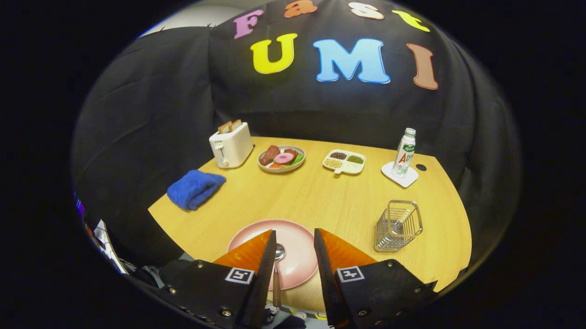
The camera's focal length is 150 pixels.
Question: Tell me how far it is between the spot at (181, 113) and the spot at (268, 211). (in cm) Leave out the unit.
Answer: 79.3

Question: What's the camera depth reading for the spot at (181, 113), in cm? Leave out the unit.
Answer: 65.5

Question: I'm wondering how far the spot at (401, 186) is from the spot at (342, 102). (in cm) Leave out the unit.
Answer: 41.1

Question: quick q: the spot at (370, 87) under 100 cm from the cam? Reply YES or NO.
Answer: YES

Question: Find the real distance, not the image one, between the spot at (370, 87) and the spot at (365, 199). (in cm) Leave out the unit.
Answer: 46.5

